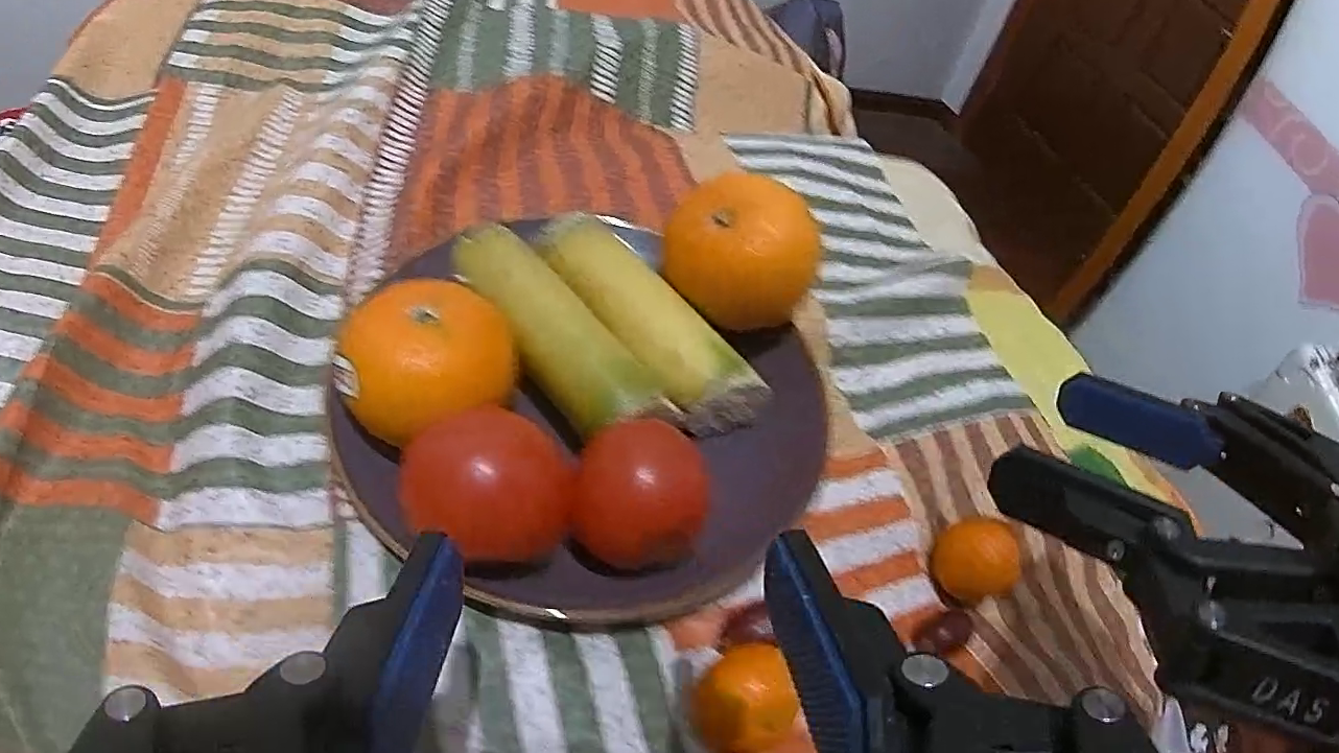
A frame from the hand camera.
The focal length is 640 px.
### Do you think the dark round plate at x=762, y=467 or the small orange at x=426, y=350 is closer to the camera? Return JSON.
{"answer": "small orange"}

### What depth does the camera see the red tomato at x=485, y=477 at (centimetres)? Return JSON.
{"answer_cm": 16.8}

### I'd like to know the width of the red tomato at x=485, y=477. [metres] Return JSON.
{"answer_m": 0.050}

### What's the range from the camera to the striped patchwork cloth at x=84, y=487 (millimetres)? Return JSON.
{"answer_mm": 175}

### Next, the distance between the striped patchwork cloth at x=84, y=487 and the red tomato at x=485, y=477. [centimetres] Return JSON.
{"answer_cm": 16.4}

